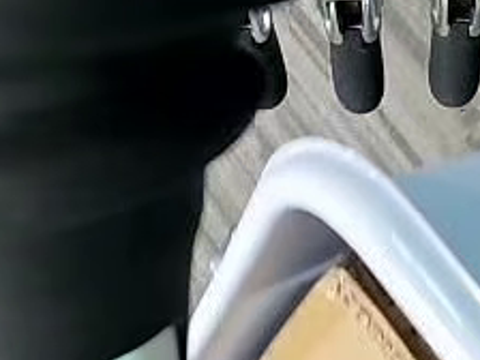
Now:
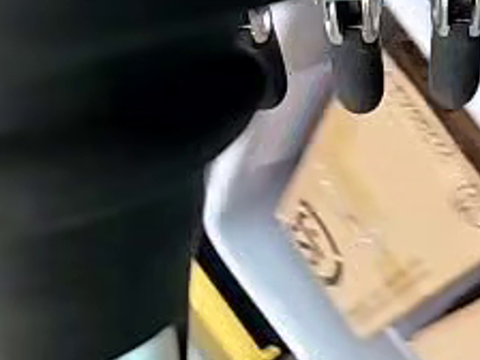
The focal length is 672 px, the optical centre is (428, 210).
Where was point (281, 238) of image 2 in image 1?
out of view
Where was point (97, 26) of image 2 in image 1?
on the gripper
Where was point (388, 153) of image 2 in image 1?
out of view
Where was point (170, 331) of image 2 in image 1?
on the gripper
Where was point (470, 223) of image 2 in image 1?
out of view
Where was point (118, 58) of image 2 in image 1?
on the gripper
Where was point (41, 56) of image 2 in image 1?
on the gripper
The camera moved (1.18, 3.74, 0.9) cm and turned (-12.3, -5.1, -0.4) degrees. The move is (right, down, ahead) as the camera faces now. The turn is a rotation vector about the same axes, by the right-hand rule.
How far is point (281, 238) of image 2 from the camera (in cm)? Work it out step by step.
Same point in image 1: out of view, so can't triangulate
Estimated depth ≈ 54.5 cm
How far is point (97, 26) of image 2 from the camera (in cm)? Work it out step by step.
Same point in image 1: it moves with the camera, so can't triangulate
Estimated depth ≈ 4.9 cm
